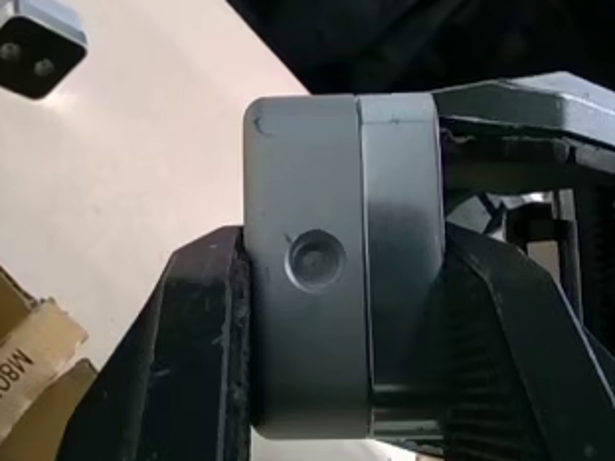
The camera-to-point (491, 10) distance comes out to 883 mm.
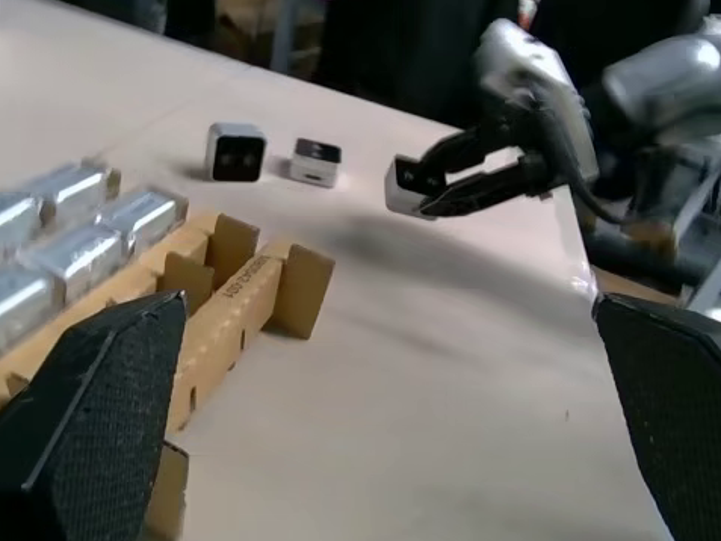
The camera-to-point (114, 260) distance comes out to 265 mm.
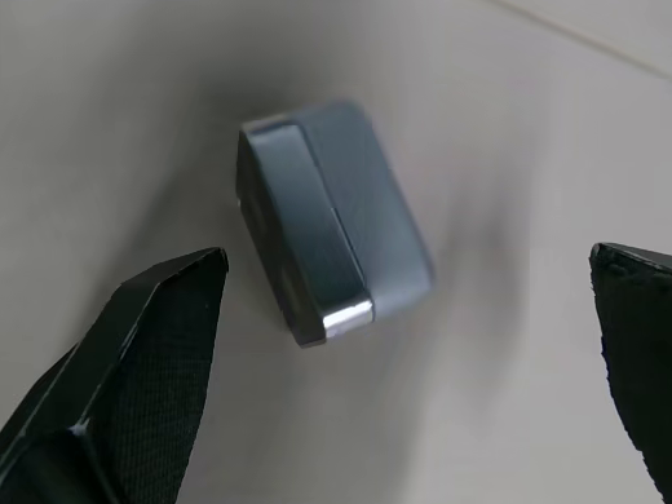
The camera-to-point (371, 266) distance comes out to 97 mm.
